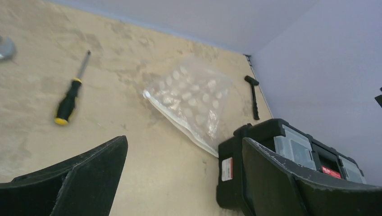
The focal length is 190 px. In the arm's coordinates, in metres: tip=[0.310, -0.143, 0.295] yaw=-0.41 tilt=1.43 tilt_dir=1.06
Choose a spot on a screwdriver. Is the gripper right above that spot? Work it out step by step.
Screwdriver: at (70, 101)
Spot straight below the gripper: (97, 191)
Offset right in the picture ≈ -0.092 m
Offset up in the picture ≈ 0.150 m
Picture right, in the arm's axes = (cos(yaw), sin(yaw)) = (cos(-0.41), sin(-0.41)) = (0.917, -0.399)
Picture up, in the arm's axes = (-sin(yaw), cos(yaw)) = (0.399, 0.917)
Move = offset right × picture right + offset up × picture up = -0.092 × (0.917, -0.399) + 0.150 × (0.399, 0.917) = (-0.025, 0.174) m
Goal = tip + move = (0.310, -0.143) + (-0.025, 0.174) = (0.285, 0.031) m
Length of the move = √((-0.025)² + 0.174²) = 0.176 m
Lined up (within 0.02 m)? 0.176 ≥ 0.02, so no
